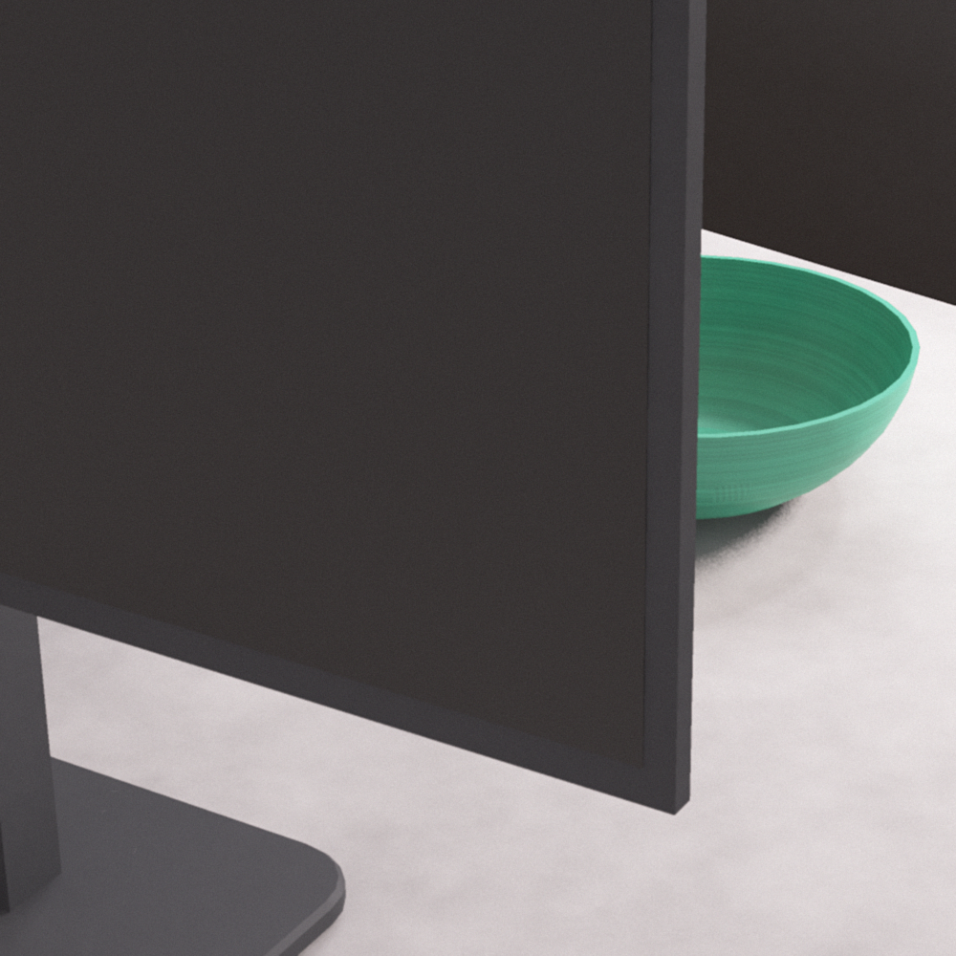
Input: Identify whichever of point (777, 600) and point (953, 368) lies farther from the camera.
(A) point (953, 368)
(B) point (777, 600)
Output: (A) point (953, 368)
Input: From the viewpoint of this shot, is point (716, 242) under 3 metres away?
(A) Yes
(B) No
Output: (A) Yes
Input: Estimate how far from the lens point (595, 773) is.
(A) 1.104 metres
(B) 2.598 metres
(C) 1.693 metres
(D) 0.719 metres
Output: (D) 0.719 metres
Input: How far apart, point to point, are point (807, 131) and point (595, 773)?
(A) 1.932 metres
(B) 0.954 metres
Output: (B) 0.954 metres
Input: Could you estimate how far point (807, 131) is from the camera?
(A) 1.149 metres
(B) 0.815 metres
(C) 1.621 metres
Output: (C) 1.621 metres
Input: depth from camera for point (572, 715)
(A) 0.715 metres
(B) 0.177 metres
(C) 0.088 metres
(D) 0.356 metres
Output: (A) 0.715 metres
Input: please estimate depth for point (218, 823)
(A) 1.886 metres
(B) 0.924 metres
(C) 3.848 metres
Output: (B) 0.924 metres
